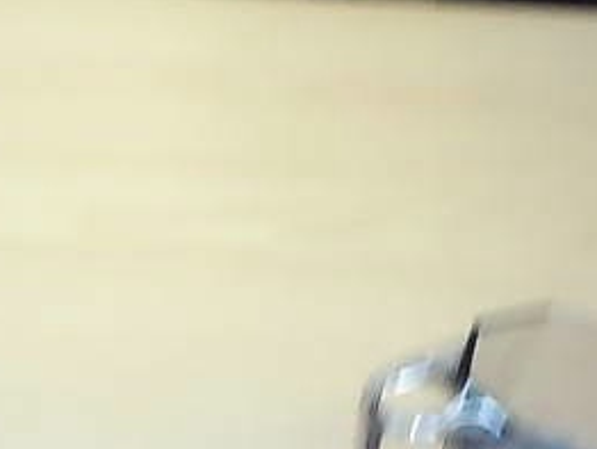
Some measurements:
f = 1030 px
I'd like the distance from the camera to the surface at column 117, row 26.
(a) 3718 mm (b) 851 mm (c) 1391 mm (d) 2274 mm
(b) 851 mm
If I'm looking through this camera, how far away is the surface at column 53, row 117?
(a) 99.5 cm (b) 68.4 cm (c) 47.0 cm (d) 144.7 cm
(b) 68.4 cm
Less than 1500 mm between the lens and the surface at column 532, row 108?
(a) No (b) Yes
(b) Yes
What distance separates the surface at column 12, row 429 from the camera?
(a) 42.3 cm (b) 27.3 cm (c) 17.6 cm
(a) 42.3 cm
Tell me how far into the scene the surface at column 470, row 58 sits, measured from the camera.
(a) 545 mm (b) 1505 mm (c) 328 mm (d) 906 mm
(d) 906 mm
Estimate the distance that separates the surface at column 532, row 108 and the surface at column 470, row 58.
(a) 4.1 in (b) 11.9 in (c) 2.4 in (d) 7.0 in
(a) 4.1 in
